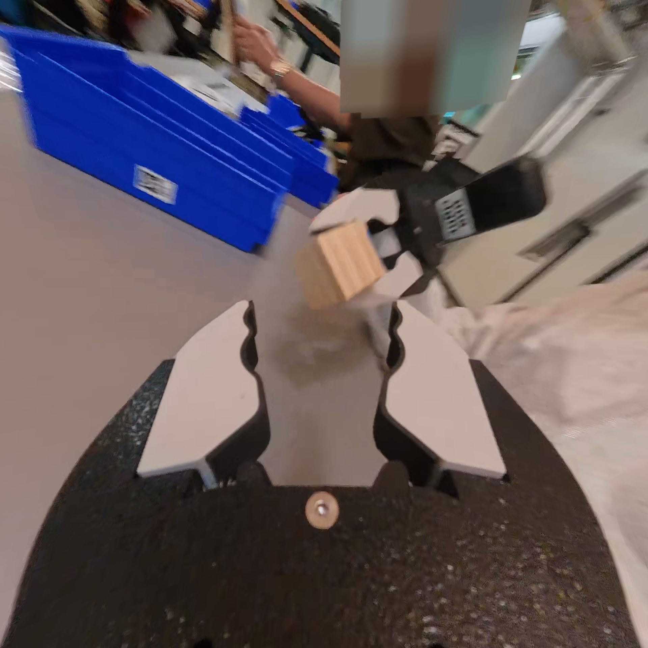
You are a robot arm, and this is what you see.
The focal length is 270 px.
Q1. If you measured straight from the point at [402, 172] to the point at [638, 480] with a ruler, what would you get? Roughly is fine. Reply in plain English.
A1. approx 0.9m

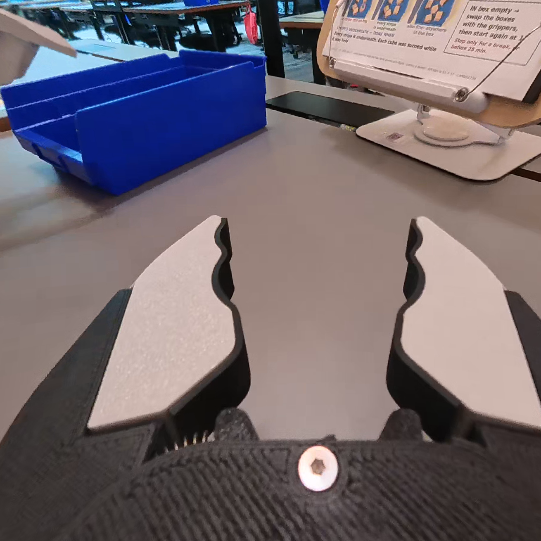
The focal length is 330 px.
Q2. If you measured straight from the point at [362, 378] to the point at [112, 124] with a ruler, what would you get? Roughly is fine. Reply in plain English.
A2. approx 0.4m

